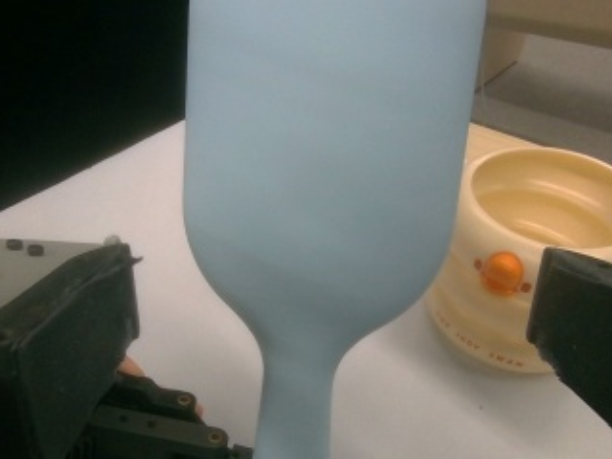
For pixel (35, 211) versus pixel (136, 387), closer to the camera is pixel (136, 387).
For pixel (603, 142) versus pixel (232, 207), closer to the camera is pixel (232, 207).
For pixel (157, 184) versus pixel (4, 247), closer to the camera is pixel (4, 247).
